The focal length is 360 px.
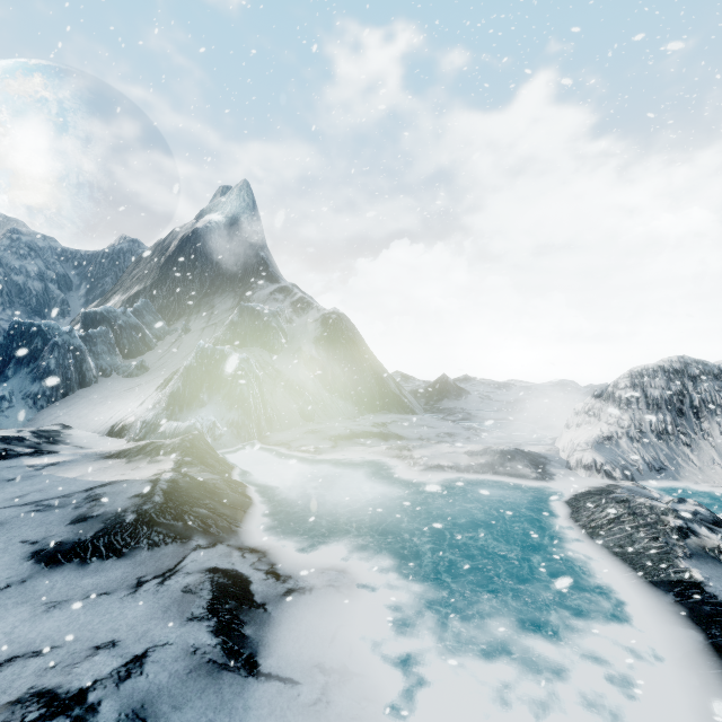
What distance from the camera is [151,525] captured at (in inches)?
331

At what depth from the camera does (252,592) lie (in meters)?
6.55

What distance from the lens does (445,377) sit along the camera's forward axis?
153ft

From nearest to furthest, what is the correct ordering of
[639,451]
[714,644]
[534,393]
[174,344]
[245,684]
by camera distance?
1. [245,684]
2. [714,644]
3. [639,451]
4. [174,344]
5. [534,393]

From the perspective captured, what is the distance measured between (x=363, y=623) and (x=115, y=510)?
6773 millimetres

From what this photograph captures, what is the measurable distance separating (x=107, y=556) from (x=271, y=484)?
6784 mm

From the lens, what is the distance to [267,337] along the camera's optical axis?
32406mm

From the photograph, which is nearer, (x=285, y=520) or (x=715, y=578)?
(x=715, y=578)

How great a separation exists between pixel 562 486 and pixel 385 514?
7.18 metres

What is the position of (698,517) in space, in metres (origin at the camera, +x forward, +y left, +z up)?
(9.80, -9.18, -4.24)

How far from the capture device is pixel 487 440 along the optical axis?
22.4 meters

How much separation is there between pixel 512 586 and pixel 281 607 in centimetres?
476

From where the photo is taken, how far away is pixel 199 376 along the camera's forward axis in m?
23.6

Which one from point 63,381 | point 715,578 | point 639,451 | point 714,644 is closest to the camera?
point 714,644

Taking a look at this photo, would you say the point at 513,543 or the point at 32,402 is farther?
the point at 32,402

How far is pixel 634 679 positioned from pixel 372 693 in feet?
12.5

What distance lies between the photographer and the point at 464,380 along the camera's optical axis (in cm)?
7631

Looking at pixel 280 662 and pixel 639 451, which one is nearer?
pixel 280 662

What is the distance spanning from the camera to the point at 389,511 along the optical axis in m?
11.5

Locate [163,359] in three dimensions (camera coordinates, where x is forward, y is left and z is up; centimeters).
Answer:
(3303, 1812, 15)

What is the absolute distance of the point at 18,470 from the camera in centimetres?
1318

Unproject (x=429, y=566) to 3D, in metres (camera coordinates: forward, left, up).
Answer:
(8.27, -1.56, -4.72)

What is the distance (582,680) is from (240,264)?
4959 cm
